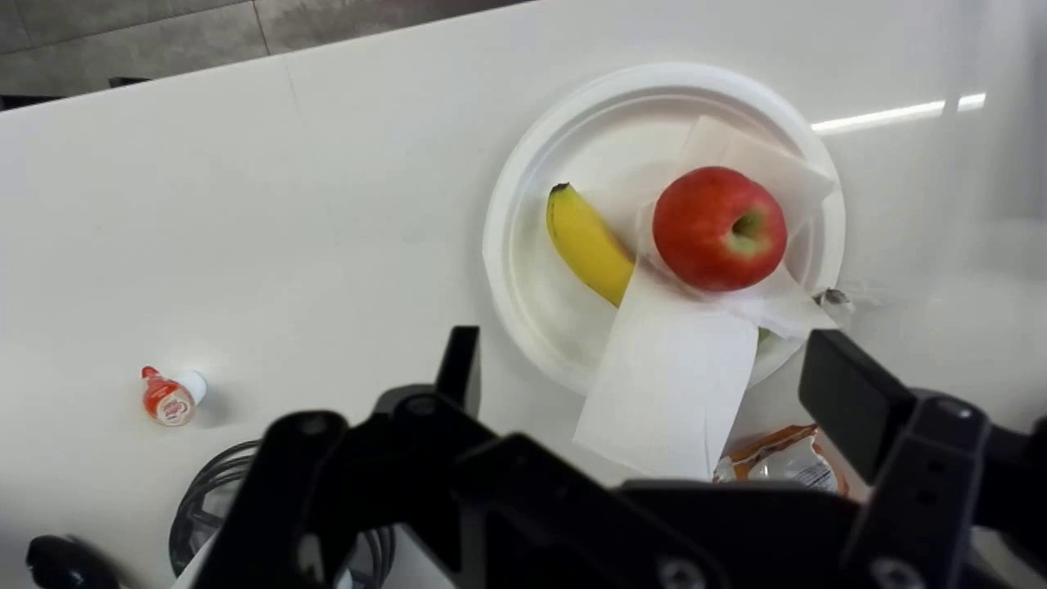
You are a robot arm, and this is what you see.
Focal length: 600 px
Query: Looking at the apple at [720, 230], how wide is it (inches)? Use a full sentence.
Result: The width across the apple at [720, 230] works out to 2.9 in.
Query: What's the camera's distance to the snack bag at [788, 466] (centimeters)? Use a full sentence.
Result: Relative to the camera, the snack bag at [788, 466] sits at a depth of 39.1 cm.
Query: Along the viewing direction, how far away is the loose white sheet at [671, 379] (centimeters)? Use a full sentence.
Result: From the lens, the loose white sheet at [671, 379] is about 34.2 cm away.
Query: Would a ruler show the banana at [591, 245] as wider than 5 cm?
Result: No.
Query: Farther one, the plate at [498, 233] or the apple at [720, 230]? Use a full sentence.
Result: Checking the plate at [498, 233] against the apple at [720, 230], the farther from the camera turns out to be the plate.
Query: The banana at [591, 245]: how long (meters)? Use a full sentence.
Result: The longest measurement of the banana at [591, 245] is around 0.074 m.
